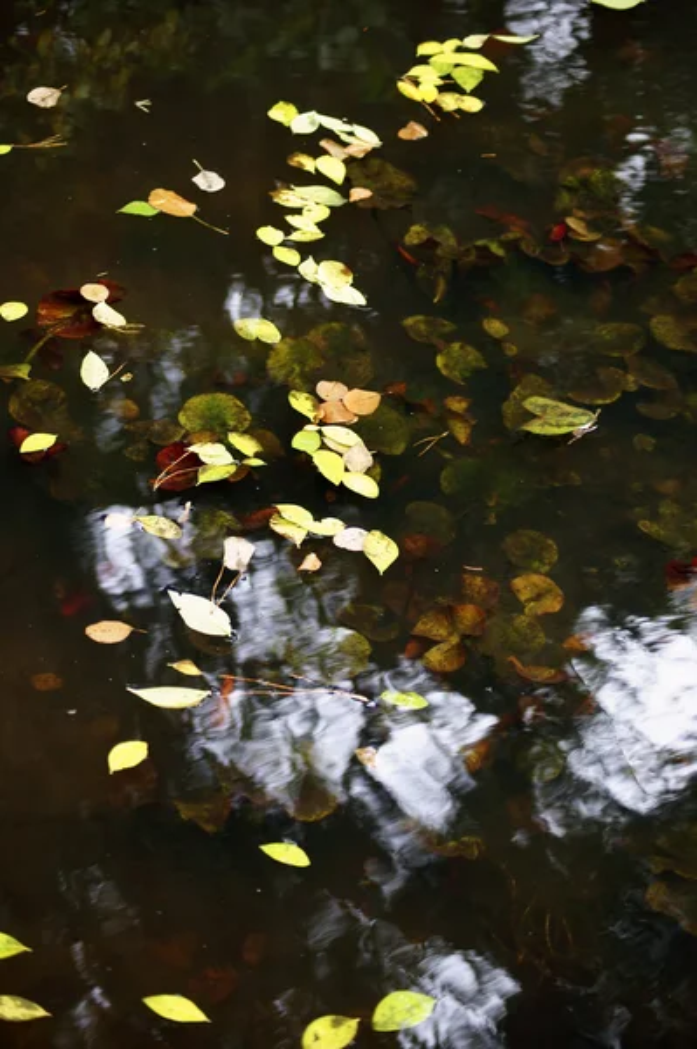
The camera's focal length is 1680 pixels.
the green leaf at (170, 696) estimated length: 8 cm
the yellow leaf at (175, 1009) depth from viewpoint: 150 cm
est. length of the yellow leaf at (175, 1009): 6 cm
